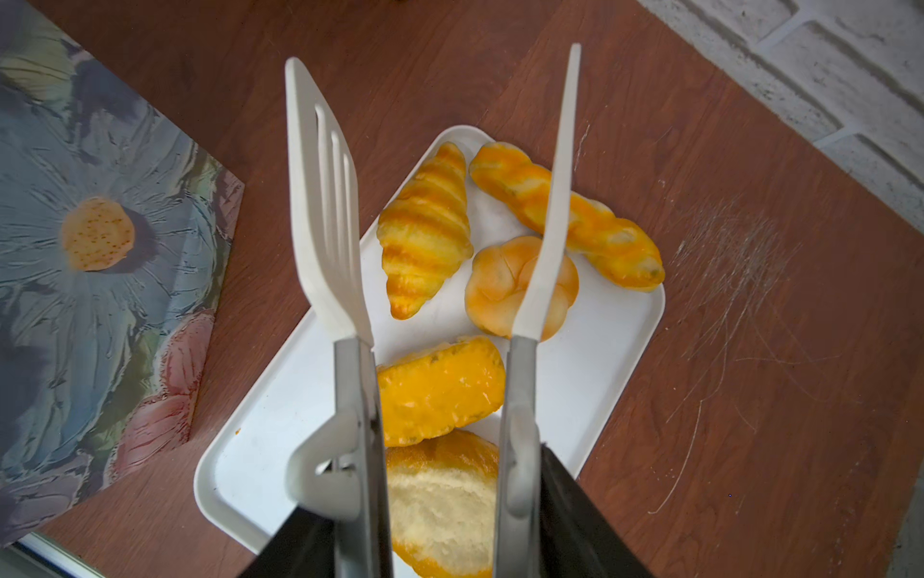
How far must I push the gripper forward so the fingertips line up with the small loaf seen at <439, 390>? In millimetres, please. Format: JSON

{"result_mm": 123}

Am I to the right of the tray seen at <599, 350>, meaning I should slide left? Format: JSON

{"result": false}

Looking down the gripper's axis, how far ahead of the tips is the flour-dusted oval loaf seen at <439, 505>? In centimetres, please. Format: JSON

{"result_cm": 7.7}

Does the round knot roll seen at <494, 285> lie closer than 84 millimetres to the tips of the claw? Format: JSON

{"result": false}

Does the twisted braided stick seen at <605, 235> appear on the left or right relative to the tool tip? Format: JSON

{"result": "right"}

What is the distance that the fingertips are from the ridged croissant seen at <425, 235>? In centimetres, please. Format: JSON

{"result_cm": 18.1}

